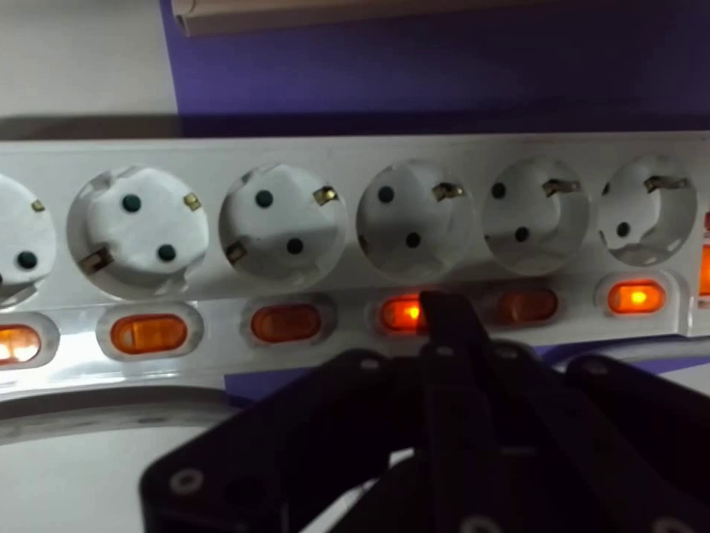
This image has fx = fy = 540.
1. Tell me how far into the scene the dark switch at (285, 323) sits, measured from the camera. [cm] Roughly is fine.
Roughly 17cm
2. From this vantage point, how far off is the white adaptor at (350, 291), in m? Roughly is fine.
Roughly 0.18m
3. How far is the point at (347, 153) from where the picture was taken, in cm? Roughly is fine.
Roughly 17cm
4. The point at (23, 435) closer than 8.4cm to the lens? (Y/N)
N
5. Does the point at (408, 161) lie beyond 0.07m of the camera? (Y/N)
Y
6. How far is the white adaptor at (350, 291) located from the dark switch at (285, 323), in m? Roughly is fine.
Roughly 0.02m
